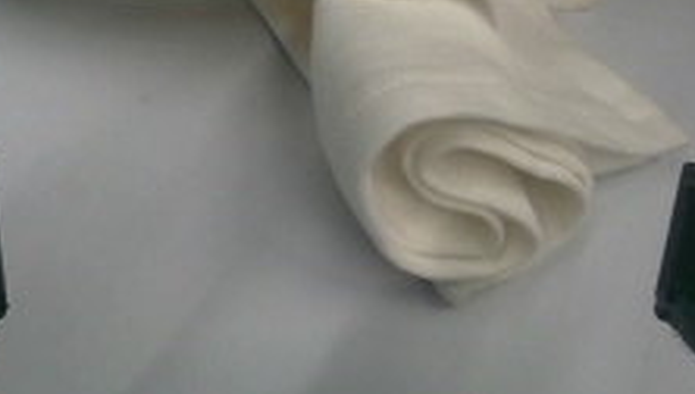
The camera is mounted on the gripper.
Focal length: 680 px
- Can you tell how far the cloth roll located at (468, 167) is from the camera? Tell me briefly.
- 146 millimeters, roughly.
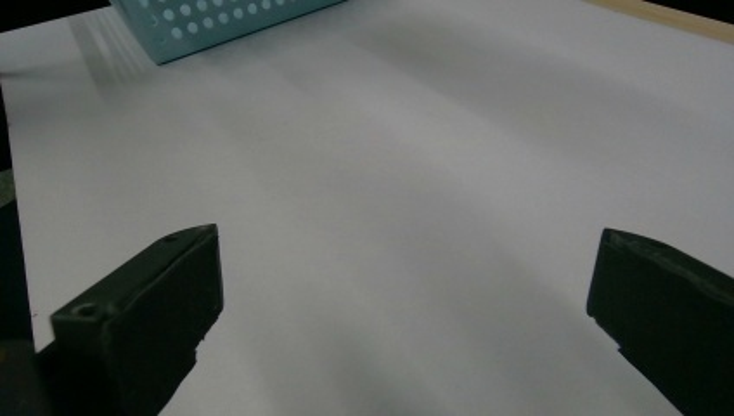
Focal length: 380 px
- Can you tell how far the spot at pixel (461, 314) is from the camera? Tell me briefly.
- 167 millimeters, roughly.
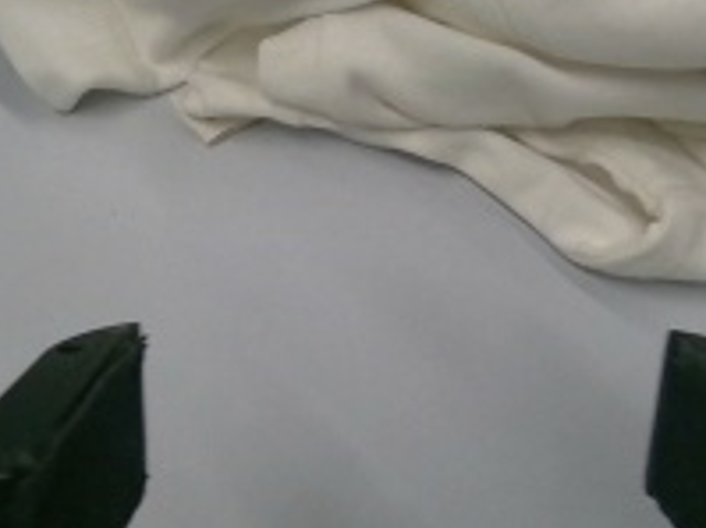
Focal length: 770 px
- Can you tell how far the cloth located at (562, 51) is from the camera? Tell me briefly.
- 168 millimeters, roughly.
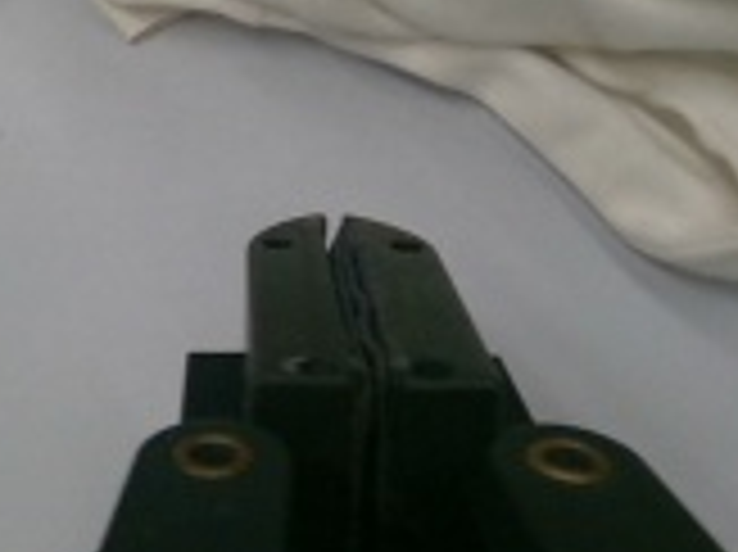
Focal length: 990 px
- Can you tell how far the spot at pixel (477, 296) is from the camera? Tell me briefly.
- 171 millimeters, roughly.
